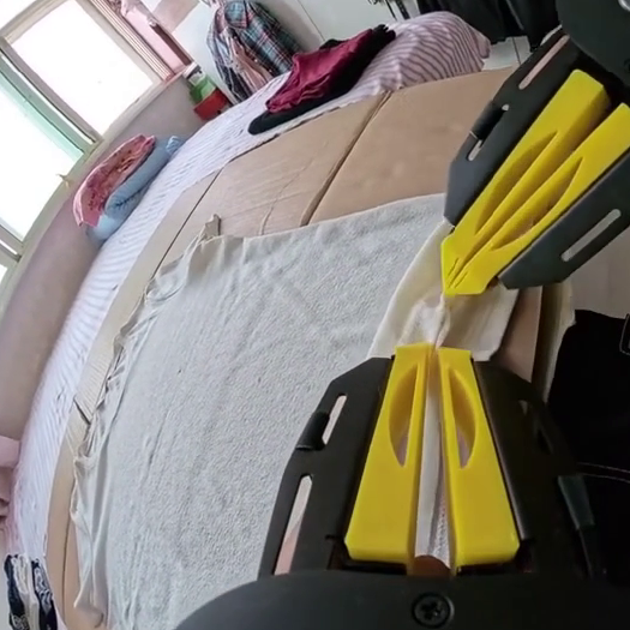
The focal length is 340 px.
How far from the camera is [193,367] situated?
46.1 cm

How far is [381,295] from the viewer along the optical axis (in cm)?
30.4

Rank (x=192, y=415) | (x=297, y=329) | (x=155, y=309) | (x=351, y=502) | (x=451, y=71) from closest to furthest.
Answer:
(x=351, y=502), (x=297, y=329), (x=192, y=415), (x=155, y=309), (x=451, y=71)

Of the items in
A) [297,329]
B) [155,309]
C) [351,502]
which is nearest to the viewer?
[351,502]

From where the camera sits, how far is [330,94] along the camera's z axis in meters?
0.779

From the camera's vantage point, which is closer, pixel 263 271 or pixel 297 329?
pixel 297 329

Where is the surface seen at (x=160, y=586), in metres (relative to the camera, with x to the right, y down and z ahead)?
(-0.216, 0.307, 0.317)

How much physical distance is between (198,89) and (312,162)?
309.2cm

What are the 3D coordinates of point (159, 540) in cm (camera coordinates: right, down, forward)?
(-21.4, 26.2, 35.1)

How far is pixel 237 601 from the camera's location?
4.8cm

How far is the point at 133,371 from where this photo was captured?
62.6cm

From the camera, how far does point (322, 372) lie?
0.304 metres

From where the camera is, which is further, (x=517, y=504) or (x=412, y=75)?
(x=412, y=75)

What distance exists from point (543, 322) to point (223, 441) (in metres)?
0.324

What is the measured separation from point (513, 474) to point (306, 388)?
0.253 m

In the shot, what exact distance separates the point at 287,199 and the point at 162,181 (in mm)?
1724

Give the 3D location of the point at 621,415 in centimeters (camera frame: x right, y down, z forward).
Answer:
(19.7, 6.5, 15.2)

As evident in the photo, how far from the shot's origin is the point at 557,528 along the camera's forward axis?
0.047 meters

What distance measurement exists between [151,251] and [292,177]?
0.653 m

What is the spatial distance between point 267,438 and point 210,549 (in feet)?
0.440

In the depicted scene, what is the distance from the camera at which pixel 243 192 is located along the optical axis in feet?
2.385

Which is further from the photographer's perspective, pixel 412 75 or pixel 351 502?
pixel 412 75

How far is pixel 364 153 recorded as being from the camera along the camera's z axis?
47.9 cm
